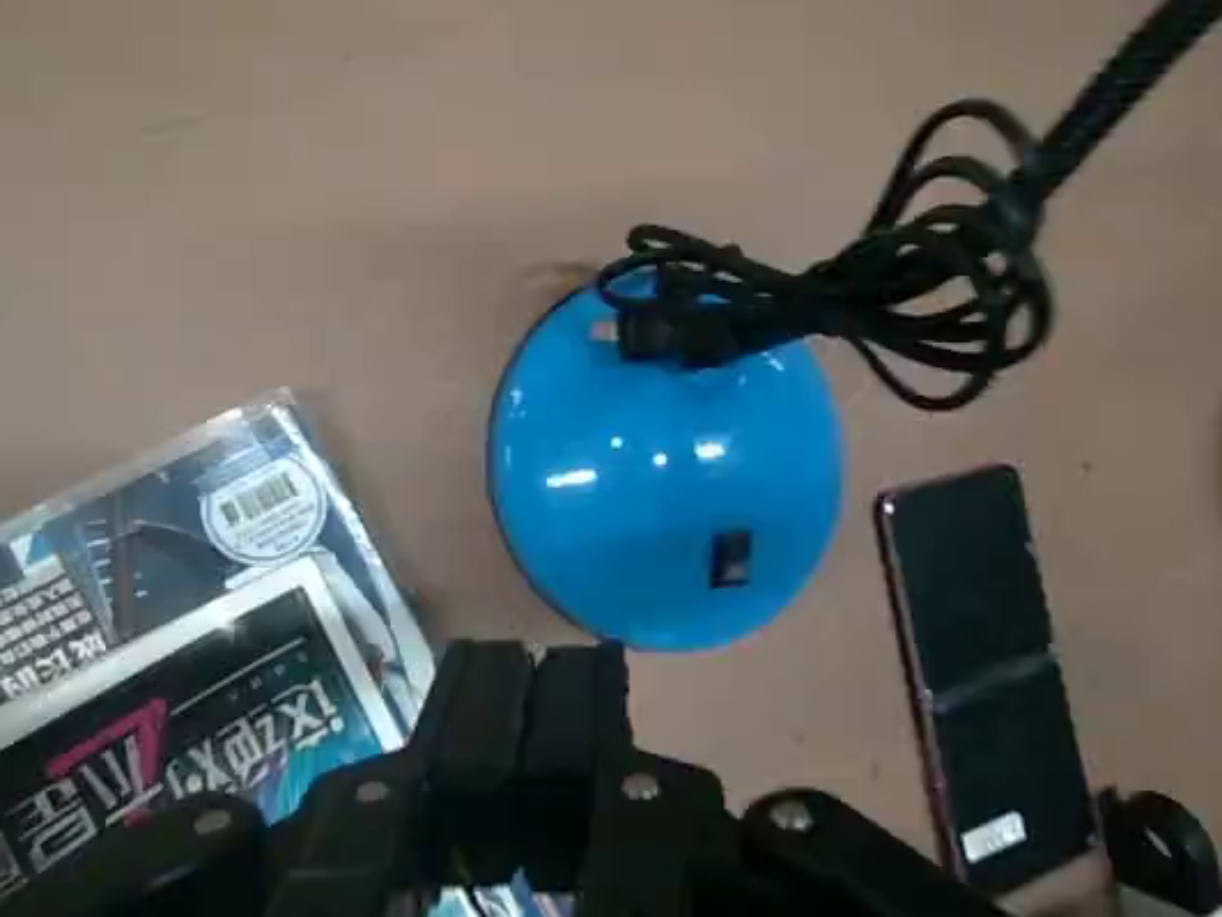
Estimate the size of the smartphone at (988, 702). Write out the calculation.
Real size ≈ 17.0 cm
Endpoints: (938, 478), (1028, 881)
Apparent size = √((1028 - 938)² + (881 - 478)²) = 413 px
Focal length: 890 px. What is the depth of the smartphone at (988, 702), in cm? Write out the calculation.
Depth = focal length × real size / apparent size = 890 × 17.0 / 413 = 36.6 cm
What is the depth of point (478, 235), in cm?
31.2
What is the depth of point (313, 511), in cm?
27.4
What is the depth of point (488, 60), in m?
0.32
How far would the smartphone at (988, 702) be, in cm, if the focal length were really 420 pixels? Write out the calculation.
Depth = focal length × real size / apparent size = 420 × 17.0 / 413 = 17.3 cm
